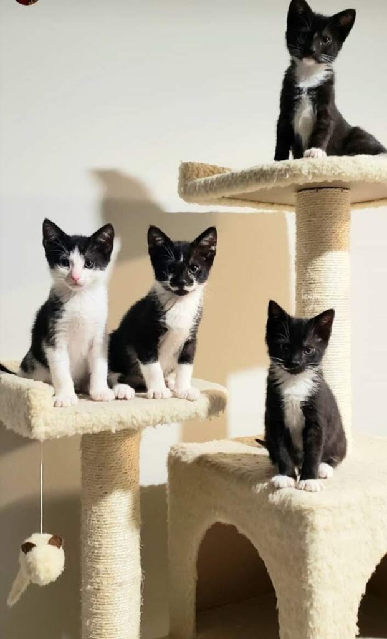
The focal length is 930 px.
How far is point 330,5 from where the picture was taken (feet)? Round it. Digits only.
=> 5
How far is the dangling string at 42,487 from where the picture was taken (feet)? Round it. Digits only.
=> 4
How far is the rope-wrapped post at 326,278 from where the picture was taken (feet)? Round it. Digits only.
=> 4
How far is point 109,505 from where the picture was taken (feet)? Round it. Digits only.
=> 4
